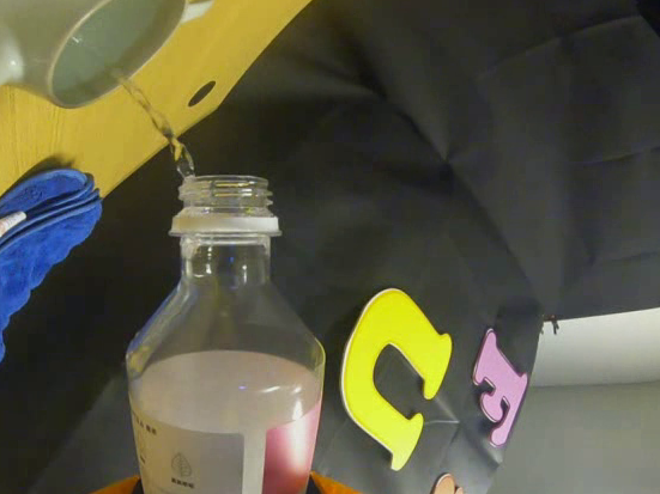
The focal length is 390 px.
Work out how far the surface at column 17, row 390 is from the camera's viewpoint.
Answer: 29.7 cm
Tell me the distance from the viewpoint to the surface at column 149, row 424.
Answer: 7.4 cm
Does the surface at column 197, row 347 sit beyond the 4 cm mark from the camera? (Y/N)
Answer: Y
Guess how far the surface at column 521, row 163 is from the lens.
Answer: 79.8 cm
